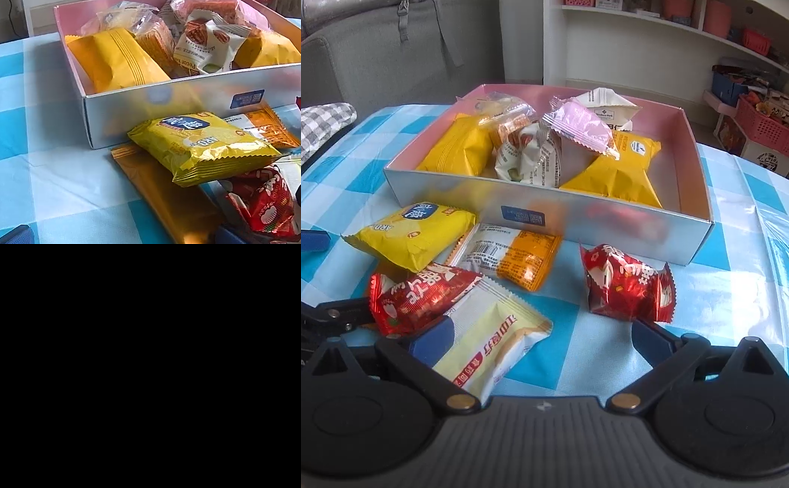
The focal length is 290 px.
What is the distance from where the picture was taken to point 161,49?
0.249 meters

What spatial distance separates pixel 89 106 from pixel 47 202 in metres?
0.064

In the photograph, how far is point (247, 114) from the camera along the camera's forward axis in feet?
0.738

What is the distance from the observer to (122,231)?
15.3cm

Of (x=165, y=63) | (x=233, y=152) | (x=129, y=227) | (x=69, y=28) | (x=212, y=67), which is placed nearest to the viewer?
(x=233, y=152)

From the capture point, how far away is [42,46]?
12.43 inches

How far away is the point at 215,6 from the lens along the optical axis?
0.792 ft

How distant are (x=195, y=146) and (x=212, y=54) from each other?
0.377 feet

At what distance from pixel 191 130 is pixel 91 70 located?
115mm

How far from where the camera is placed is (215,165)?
0.132 m

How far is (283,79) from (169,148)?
0.442ft

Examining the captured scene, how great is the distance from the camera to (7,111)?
22.2 centimetres

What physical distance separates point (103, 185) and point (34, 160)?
0.173 feet

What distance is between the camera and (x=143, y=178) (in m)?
0.172

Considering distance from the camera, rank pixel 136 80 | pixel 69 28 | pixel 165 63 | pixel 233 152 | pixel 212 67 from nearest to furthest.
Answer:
1. pixel 233 152
2. pixel 136 80
3. pixel 212 67
4. pixel 165 63
5. pixel 69 28

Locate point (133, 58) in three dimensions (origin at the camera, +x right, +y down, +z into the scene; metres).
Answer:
(-0.012, -0.047, 0.214)

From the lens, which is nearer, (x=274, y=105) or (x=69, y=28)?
(x=274, y=105)

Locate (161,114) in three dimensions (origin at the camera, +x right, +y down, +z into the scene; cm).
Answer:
(0.7, -0.5, 19.9)

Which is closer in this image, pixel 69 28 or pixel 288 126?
pixel 288 126

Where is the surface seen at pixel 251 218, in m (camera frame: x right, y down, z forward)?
(0.051, 0.047, 0.133)

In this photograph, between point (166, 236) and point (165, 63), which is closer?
point (166, 236)

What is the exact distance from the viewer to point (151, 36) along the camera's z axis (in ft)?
0.798

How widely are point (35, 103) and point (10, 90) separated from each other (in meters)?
0.037
